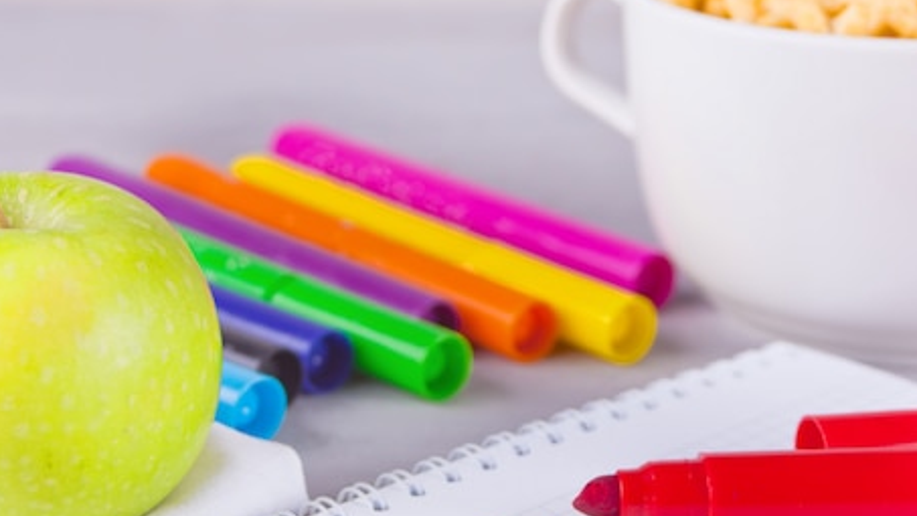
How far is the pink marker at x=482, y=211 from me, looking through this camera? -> roughly 0.720 m
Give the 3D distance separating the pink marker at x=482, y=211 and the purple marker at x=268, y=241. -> roughly 0.059 m
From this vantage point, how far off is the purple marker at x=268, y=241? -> roughly 0.695 m
